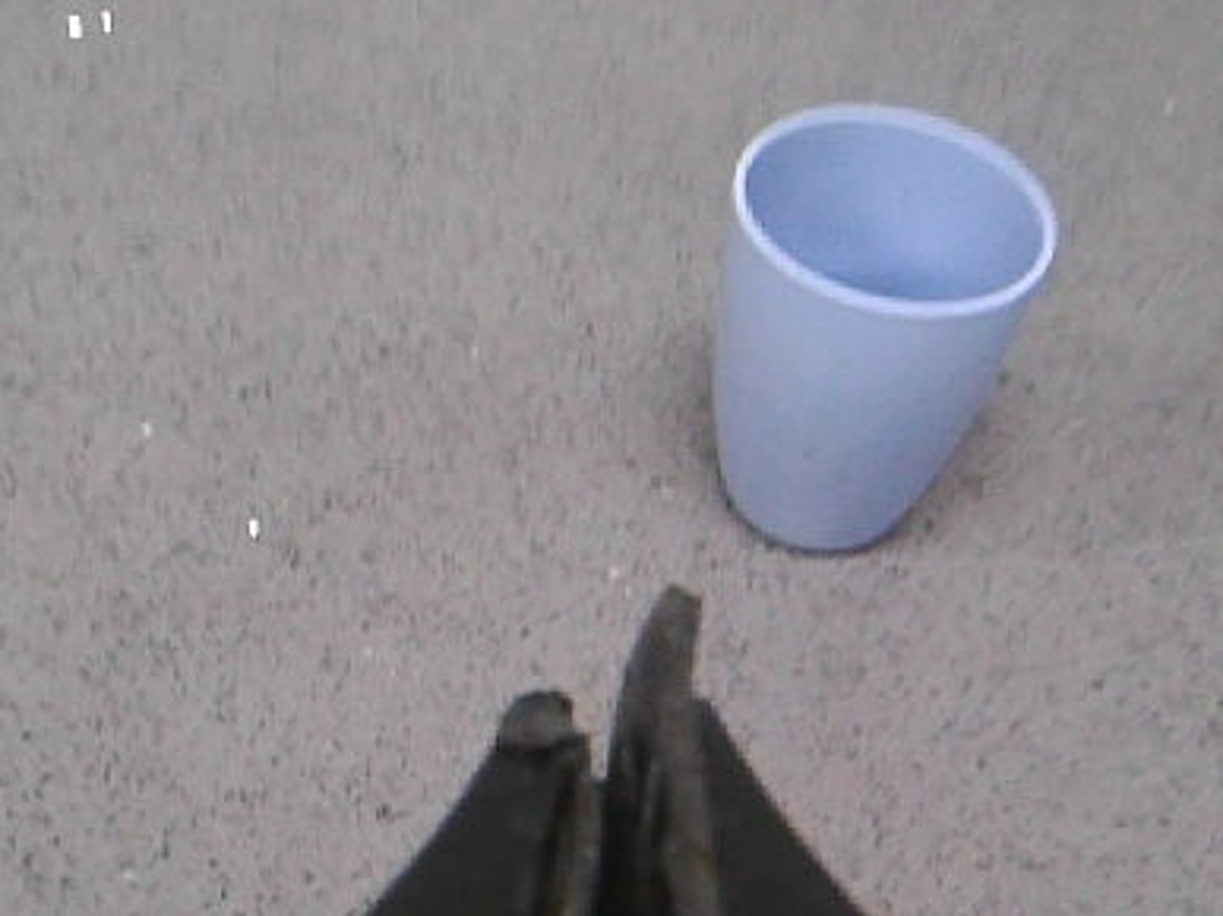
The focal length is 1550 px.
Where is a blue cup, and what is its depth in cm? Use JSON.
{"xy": [889, 254], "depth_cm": 42.8}
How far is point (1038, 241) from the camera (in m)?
0.376
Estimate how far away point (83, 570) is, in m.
0.404
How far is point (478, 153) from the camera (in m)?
0.545
